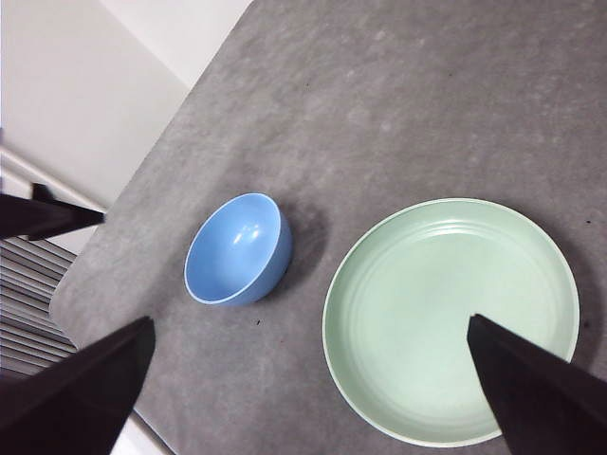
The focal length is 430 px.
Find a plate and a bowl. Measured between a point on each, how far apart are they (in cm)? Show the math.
Plate: pixel (451, 317), depth ≈ 34.8 cm
Bowl: pixel (238, 247), depth ≈ 52.7 cm
Gap across the image ≈ 20.9 cm
Depth gap = 52.7 - 34.8 = 17.9 cm
Distance = sqrt(gap across the image^2 + depth gap^2) = sqrt(20.9^2 + 17.9^2) = 27.5 cm
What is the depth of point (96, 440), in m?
0.096
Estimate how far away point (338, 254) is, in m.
0.448
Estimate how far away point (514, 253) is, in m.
0.340
